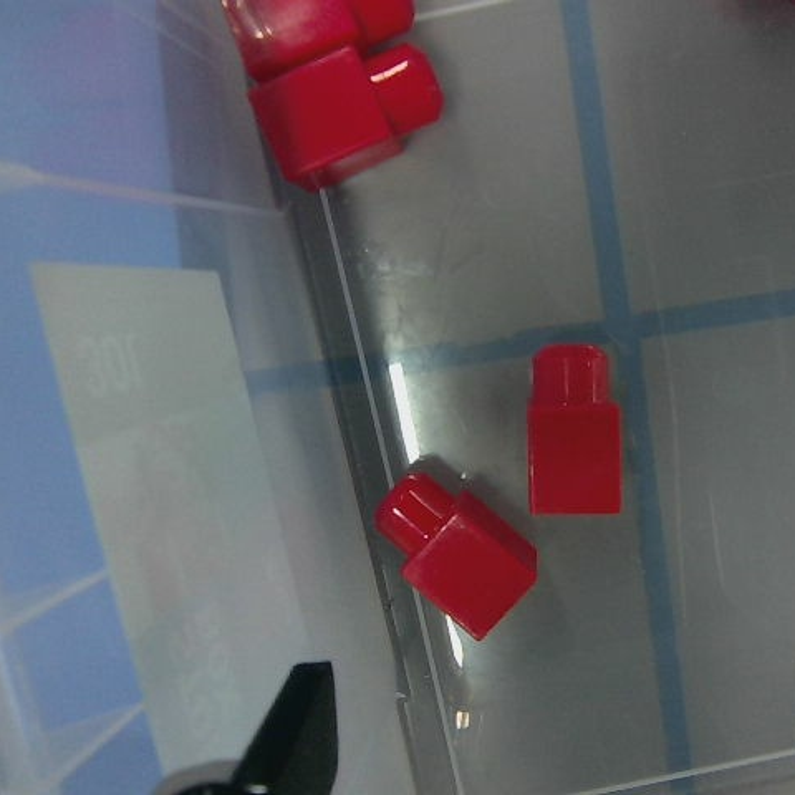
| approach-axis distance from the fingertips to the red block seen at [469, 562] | 10.0 cm |
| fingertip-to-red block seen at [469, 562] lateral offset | 2.5 cm left |
